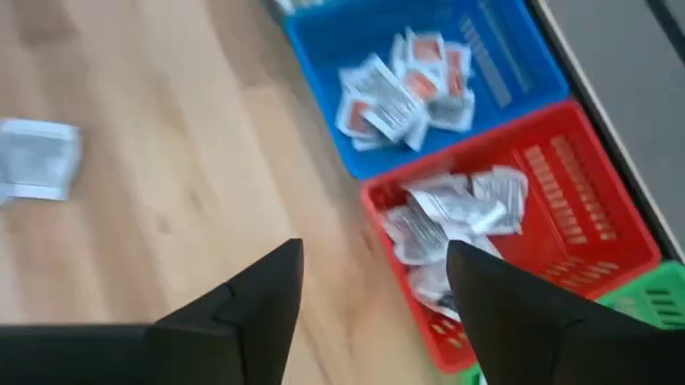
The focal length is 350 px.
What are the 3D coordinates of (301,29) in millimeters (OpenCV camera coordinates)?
(-26, -104, 218)

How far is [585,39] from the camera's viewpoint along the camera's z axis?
0.970 ft

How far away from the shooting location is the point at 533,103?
22.4cm

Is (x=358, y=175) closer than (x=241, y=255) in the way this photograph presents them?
Yes

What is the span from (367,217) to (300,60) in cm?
11.4

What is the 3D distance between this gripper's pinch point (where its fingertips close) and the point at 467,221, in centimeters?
13.0

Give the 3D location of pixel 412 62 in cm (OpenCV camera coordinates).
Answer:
(5.3, -10.0, 26.2)

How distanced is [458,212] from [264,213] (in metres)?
0.131

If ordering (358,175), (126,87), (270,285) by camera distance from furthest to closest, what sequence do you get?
(126,87)
(358,175)
(270,285)

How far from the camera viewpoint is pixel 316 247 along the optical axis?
0.243m

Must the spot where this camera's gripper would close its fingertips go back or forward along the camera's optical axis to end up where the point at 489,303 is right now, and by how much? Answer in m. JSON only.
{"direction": "back", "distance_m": 0.029}

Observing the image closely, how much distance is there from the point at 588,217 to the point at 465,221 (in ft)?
0.295

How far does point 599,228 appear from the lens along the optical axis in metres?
0.228

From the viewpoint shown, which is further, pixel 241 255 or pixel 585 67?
pixel 585 67

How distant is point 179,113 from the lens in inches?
9.84

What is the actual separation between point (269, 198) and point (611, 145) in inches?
10.26

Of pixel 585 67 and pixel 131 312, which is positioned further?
pixel 585 67

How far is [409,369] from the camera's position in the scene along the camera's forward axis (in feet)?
0.769

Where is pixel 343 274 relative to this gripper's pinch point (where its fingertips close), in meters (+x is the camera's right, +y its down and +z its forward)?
(-0.011, 0.037, 0.132)

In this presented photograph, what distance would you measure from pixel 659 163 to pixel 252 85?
0.334 metres

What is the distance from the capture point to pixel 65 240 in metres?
0.227

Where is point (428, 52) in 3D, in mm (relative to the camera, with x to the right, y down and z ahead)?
(66, -108, 265)

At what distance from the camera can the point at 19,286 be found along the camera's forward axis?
22.0 cm

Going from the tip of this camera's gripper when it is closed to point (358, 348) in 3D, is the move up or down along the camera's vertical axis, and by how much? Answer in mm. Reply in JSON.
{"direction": "down", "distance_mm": 85}

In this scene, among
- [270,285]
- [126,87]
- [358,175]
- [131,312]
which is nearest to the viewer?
[270,285]

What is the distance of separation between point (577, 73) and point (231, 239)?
11.62 inches

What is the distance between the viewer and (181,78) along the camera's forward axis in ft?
0.836
